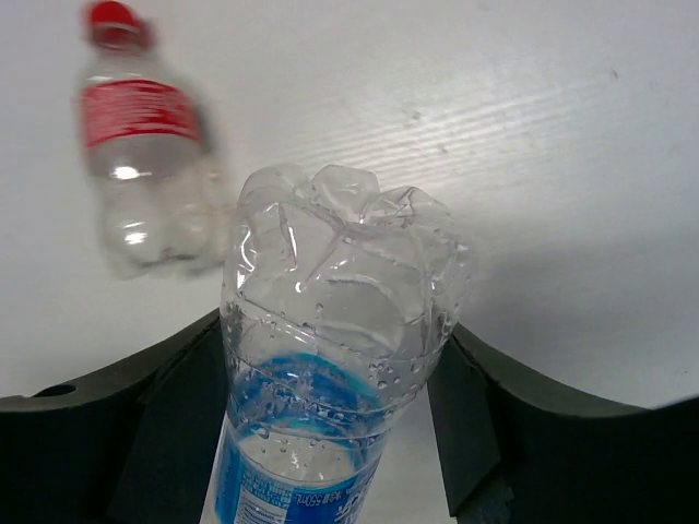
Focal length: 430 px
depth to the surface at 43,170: 30.9 centimetres
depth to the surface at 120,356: 31.2 centimetres
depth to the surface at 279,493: 7.8 centimetres
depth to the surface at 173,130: 23.0 centimetres
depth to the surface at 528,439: 6.2 centimetres
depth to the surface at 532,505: 6.7 centimetres
